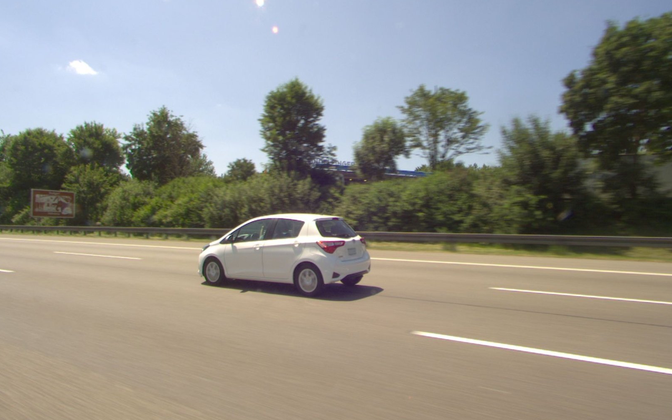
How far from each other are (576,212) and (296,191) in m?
16.8

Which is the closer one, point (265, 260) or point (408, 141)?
point (265, 260)

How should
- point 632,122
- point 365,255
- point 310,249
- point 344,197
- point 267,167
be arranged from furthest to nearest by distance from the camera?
point 267,167
point 344,197
point 632,122
point 310,249
point 365,255

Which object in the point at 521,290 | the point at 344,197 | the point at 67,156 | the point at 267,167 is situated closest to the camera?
the point at 521,290

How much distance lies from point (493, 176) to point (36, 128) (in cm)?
5534

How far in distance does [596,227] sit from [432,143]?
1048cm

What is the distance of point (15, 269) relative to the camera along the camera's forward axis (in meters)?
11.5

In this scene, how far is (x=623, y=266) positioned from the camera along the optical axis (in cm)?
1159

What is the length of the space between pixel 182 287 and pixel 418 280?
5151 millimetres

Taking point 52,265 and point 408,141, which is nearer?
point 52,265

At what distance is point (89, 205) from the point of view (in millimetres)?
41733

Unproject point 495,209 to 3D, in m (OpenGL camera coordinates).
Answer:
(8.07, 0.03, -20.74)

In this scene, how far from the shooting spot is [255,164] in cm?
3650

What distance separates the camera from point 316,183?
31933mm

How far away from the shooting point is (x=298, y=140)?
31.0 metres

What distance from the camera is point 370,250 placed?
6.90m

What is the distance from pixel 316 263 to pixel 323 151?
24.7 metres

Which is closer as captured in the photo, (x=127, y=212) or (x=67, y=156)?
(x=127, y=212)

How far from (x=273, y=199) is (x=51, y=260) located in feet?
50.8

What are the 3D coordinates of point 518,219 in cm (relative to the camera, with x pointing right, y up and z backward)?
(872, -43, -1950)

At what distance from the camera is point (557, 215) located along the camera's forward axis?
20.3m

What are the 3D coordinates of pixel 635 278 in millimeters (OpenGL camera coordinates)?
(6917, -1517, -9398)

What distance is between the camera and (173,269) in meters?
11.3
